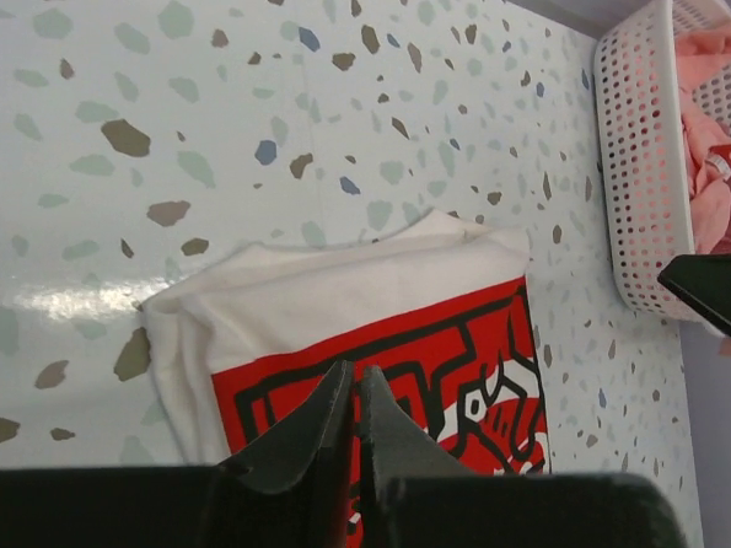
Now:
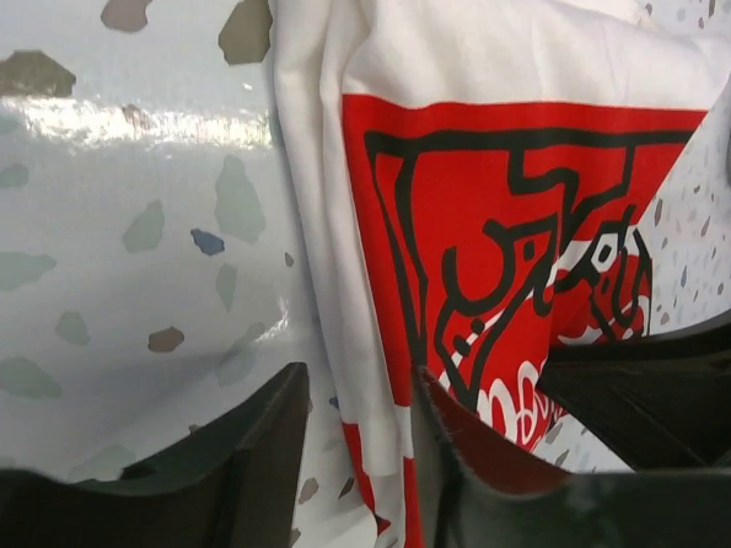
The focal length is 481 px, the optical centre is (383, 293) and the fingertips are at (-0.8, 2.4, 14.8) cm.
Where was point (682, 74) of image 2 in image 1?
[482, 263]
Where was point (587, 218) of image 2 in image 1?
[442, 387]
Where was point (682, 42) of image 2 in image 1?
[475, 242]
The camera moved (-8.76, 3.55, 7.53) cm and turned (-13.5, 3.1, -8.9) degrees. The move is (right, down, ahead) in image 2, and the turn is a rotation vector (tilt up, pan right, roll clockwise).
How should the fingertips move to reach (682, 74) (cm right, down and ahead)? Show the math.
Same point in image 1: (482, 263)
Lens distortion: small
With the camera's turn undone = (482, 263) rotated by (13.5, -3.1, 8.9) degrees = (471, 161)
Shift in x = 471 - 682 = -211 px
Pixels from centre = 471 - 383 = 88 px
Depth = (focal length * move right - pixels from centre * move ahead) / shift = (481 * (-8.76) - 88 * 7.53) / (-211) = (-4213.56 - 662.64) / (-211) = -4876.2 / (-211) = 23.1 cm
Right of the camera ~ 14.6 cm
Down from the camera ~ -10.7 cm
Offset = (right, down, depth) - fingertips = (14.6, -10.7, 23.1) - (-0.8, 2.4, 14.8) = (15.4, -13.1, 8.3) cm
Would closing now pinch that exact spot? no
